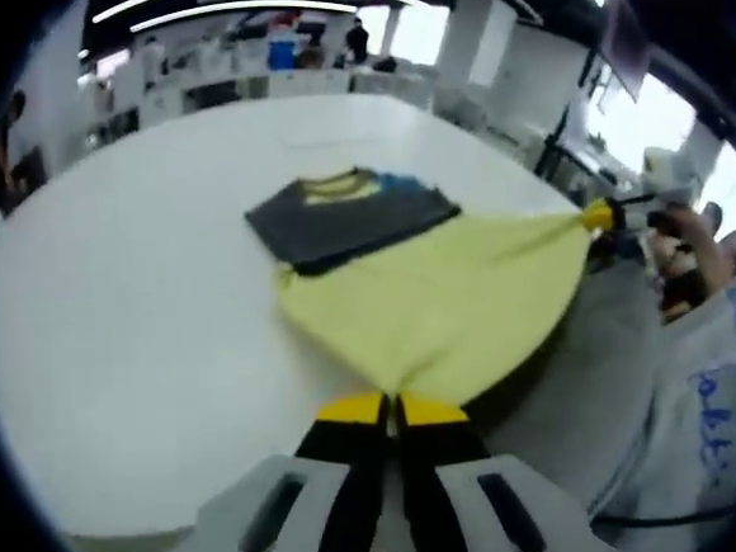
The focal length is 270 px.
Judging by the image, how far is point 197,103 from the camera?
211.4cm

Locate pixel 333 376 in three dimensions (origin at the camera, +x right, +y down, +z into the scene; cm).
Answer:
(-3.3, 9.2, 23.6)

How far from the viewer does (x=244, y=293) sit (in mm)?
283

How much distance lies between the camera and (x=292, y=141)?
58.5 cm

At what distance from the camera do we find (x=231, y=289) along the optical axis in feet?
0.930

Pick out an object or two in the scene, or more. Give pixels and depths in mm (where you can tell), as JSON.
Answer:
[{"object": "dark panel", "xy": [354, 221], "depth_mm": 360}, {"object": "shirt", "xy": [443, 293]}, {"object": "table", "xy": [138, 325]}]

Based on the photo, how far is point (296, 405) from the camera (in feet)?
0.702

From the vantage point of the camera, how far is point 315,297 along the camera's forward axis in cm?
25.1

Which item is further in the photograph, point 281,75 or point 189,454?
point 281,75

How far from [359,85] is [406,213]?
2840mm

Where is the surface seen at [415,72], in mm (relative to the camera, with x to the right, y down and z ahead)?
(519, -2468, 2563)

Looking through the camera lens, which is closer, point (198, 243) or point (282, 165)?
point (198, 243)

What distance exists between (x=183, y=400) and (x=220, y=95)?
10.977ft

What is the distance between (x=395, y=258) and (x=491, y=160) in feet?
2.184

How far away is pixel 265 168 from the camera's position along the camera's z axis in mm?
479

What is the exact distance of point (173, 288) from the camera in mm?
267

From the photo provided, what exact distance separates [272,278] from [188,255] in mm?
133

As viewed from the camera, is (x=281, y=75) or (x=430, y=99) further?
(x=430, y=99)
